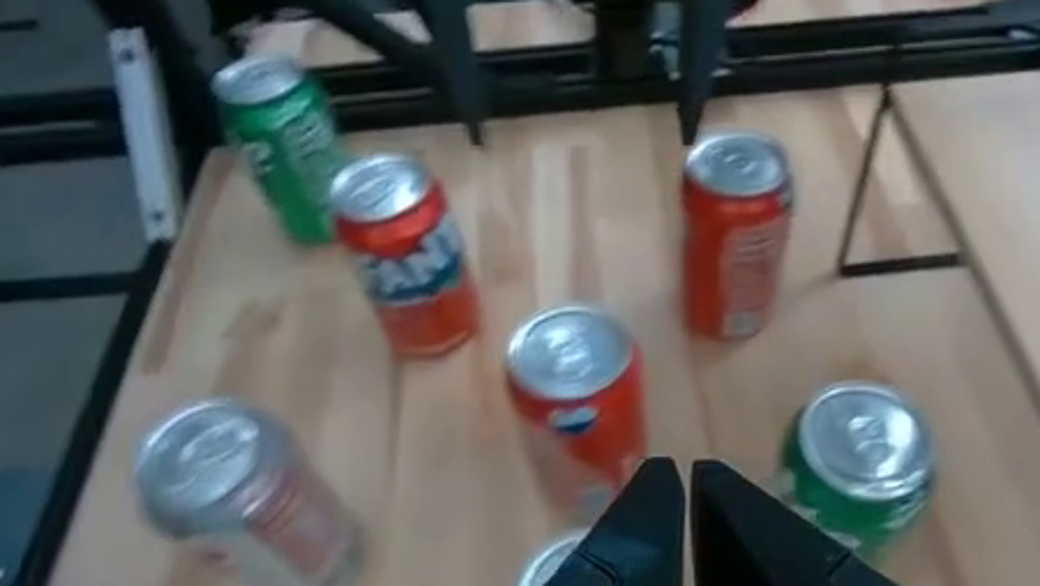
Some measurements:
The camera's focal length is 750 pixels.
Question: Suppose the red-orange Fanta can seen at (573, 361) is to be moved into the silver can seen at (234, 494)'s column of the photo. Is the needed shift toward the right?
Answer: No

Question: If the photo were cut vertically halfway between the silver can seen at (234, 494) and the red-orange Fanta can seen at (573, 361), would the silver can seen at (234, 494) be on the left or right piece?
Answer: Left

